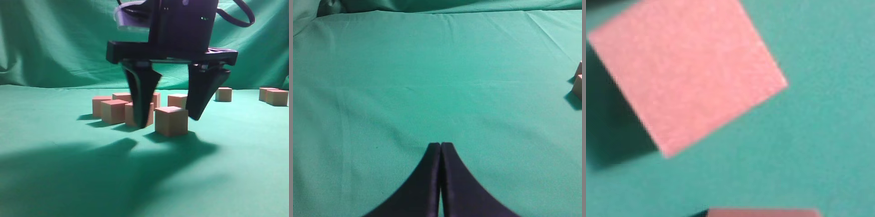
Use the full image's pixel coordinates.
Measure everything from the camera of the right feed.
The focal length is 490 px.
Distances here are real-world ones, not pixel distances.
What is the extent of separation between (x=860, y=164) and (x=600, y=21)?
0.078 metres

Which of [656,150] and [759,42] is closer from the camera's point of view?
[759,42]

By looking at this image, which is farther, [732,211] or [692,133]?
[732,211]

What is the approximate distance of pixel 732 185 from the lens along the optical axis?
0.133 meters

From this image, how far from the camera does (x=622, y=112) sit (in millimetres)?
133

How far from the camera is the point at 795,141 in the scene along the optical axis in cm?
13.1

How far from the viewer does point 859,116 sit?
0.130 meters

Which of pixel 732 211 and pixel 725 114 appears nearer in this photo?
pixel 725 114

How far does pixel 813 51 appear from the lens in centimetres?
12.9

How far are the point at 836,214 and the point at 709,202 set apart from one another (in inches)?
1.38

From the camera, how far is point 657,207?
0.134 m

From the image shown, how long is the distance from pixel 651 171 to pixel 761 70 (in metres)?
0.050

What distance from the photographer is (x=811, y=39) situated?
12.9 cm

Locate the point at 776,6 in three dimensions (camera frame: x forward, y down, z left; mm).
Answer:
(129, -27, -12)

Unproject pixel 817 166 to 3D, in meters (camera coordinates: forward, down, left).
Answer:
(0.132, 0.016, -0.024)

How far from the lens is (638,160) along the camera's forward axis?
133mm

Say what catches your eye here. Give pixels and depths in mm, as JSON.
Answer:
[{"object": "turned cube", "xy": [687, 57], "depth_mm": 100}]

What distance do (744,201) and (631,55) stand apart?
5.4 cm
